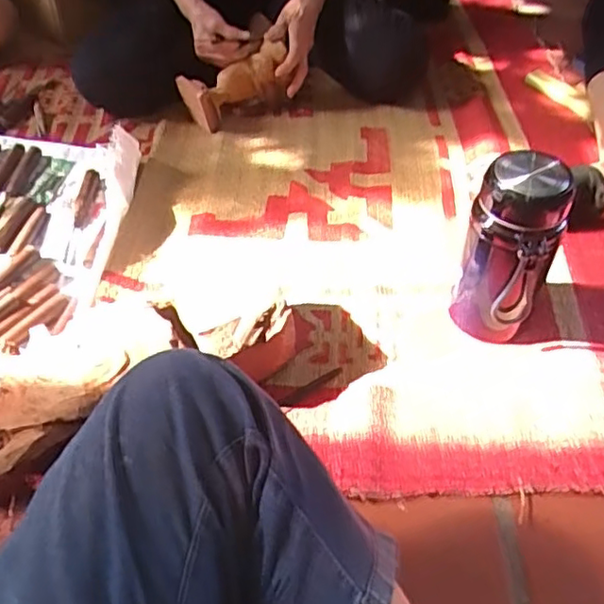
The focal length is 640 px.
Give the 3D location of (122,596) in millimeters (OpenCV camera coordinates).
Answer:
(-102, 167, 362)

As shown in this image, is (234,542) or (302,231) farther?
(302,231)

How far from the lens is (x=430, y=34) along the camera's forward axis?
1.282 m

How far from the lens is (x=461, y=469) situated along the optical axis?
644 millimetres

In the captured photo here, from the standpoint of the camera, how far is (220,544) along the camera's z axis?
38.8 centimetres

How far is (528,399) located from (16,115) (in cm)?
95.6

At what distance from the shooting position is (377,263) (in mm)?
833

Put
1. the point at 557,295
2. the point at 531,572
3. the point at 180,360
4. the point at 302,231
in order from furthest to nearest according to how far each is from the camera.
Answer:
the point at 302,231 → the point at 557,295 → the point at 531,572 → the point at 180,360

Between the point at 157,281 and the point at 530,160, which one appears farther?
the point at 157,281

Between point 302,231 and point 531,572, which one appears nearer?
point 531,572

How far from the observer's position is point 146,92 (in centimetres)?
120.2

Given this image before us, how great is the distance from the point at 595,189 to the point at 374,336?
14.80 inches

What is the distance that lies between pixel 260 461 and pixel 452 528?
284 mm

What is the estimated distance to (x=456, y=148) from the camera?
1032 millimetres

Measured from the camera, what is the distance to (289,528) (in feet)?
1.296

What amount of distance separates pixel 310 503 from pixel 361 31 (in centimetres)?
89.8

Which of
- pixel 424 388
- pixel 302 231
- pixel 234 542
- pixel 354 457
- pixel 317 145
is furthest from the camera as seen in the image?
pixel 317 145

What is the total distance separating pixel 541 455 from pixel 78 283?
59.8 cm

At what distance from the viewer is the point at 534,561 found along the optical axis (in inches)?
23.17

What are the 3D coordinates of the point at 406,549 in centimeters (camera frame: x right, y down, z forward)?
(9.5, 22.6, 58.5)

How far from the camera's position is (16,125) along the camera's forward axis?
1.071 m

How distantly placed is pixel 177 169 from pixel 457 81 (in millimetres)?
625

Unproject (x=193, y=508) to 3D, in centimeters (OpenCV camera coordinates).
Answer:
(-6.5, 12.4, 38.6)
